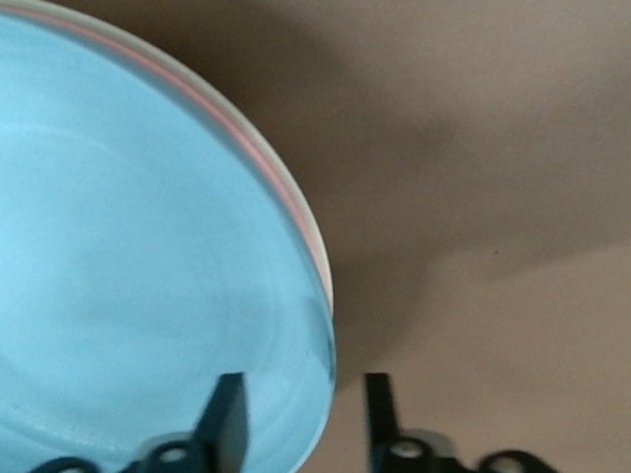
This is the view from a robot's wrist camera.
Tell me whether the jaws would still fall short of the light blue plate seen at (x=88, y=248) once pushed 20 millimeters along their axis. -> Yes.
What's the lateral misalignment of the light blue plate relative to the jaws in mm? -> About 75 millimeters left.
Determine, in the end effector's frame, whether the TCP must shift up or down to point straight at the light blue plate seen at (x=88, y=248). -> It's up.
